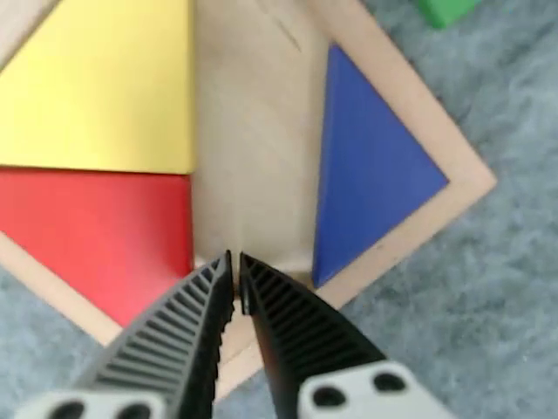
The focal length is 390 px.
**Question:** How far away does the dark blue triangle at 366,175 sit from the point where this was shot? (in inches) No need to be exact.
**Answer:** It's roughly 4 inches from the lens.

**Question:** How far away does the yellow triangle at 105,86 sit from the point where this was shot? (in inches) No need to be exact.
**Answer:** It's roughly 4 inches from the lens.

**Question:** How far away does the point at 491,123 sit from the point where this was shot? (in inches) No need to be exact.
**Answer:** It's roughly 4 inches from the lens.

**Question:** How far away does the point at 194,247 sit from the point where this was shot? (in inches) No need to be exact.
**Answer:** It's roughly 5 inches from the lens.

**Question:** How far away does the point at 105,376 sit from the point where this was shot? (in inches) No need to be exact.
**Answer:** It's roughly 3 inches from the lens.

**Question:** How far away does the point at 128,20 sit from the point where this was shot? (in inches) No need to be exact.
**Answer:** It's roughly 4 inches from the lens.

